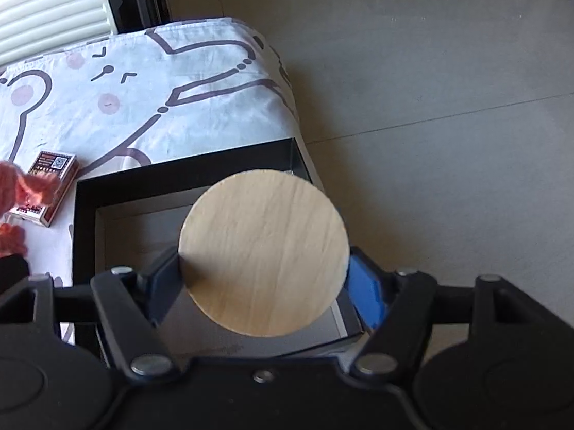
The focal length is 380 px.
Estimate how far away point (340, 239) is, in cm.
12.5
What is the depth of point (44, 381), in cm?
4.6
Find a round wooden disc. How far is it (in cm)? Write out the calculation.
Position in the image: (263, 240)
Edges: (181, 272), (346, 234)
Apparent size = √((346 - 181)² + (272 - 234)²) = 169 px
True size ≈ 5.8 cm
Distance from the camera = focal length × true size / apparent size = 380 × 5.8 / 169 = 13.0 cm
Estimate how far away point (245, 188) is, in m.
0.13
